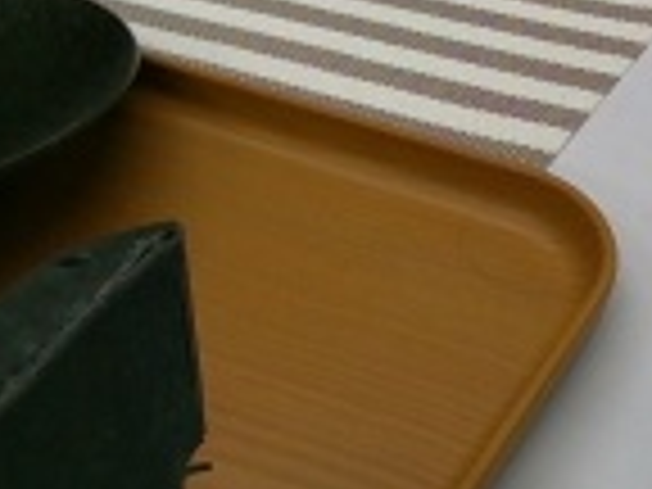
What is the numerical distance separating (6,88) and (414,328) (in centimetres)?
14.5

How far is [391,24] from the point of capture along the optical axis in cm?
32.1

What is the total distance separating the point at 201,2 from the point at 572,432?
0.726 ft

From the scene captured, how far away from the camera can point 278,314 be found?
0.219 metres

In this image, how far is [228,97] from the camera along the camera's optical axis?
279mm

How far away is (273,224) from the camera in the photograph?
24.4 cm

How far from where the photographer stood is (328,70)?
0.303 meters

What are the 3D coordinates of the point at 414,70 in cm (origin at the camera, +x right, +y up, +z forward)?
(2.7, 5.3, 29.8)

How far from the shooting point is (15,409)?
2.91 inches

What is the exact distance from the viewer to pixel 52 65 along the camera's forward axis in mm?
289

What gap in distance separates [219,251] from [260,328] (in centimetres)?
3.0

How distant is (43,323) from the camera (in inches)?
3.23

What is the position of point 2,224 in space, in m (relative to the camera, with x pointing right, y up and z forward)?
(-0.075, 0.006, 0.259)

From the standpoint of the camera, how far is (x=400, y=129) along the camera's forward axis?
0.823 ft

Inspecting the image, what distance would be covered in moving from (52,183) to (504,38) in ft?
0.453

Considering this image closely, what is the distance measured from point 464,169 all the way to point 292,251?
45 millimetres

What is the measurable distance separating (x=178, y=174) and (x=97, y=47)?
0.153 feet

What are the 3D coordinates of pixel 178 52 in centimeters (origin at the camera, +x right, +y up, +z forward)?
(-4.4, 6.1, 32.4)
